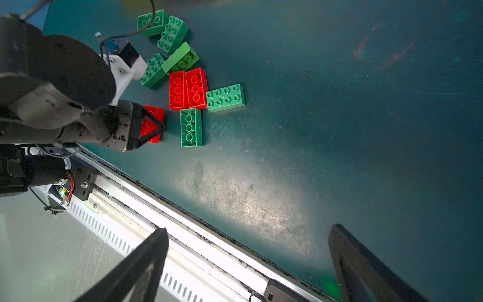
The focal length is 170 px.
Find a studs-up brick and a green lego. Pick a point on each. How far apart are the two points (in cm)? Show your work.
Studs-up brick: at (175, 32), depth ≈ 32.1 cm
Green lego: at (224, 99), depth ≈ 28.8 cm
Gap in the image plane ≈ 15.9 cm
Depth gap = 32.1 − 28.8 = 3.3 cm
Total distance = √(gap in the image plane² + depth gap²) = √(15.9² + 3.3²) = 16.2 cm
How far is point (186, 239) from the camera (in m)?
0.305
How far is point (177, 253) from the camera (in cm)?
30.6
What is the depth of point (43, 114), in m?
0.155
